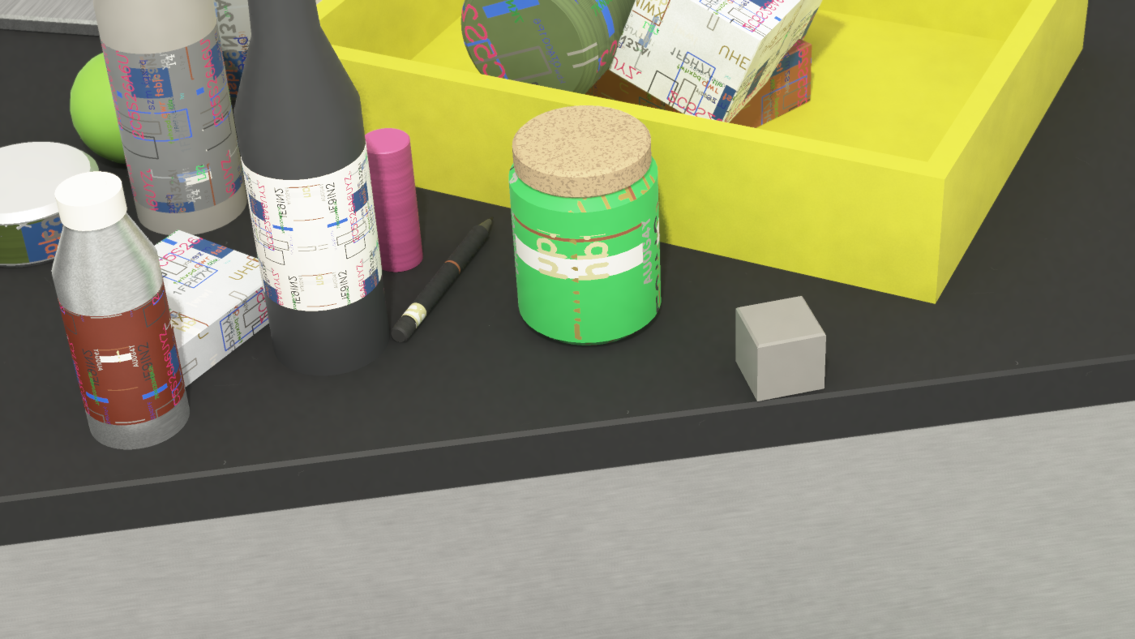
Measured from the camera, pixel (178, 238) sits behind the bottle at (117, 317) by 14.9 centimetres.
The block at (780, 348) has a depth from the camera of 92.6 centimetres.
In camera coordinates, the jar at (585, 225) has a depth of 93.8 centimetres.
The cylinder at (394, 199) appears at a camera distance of 102.3 centimetres.
